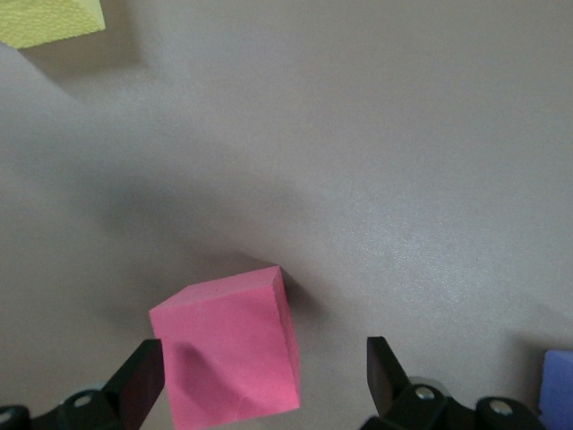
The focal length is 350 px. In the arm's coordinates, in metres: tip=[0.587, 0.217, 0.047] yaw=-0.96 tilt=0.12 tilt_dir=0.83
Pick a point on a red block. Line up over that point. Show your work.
Red block: at (230, 359)
Spot straight below the gripper: (265, 342)
Offset right in the image ≈ -0.015 m
Offset up in the image ≈ -0.004 m
Image right, in the arm's axes = (cos(yaw), sin(yaw)) = (cos(-0.96), sin(-0.96)) = (0.574, -0.819)
Image up, in the arm's axes = (-sin(yaw), cos(yaw)) = (0.819, 0.574)
Move = offset right × image right + offset up × image up = -0.015 × (0.574, -0.819) + (-0.004) × (0.819, 0.574) = (-0.012, 0.010) m
New position = tip + move = (0.587, 0.217) + (-0.012, 0.010) = (0.575, 0.227) m
Distance to move = √((-0.012)² + 0.010²) = 0.016 m
Lined up already (within 0.02 m)? 0.016 < 0.02, so yes
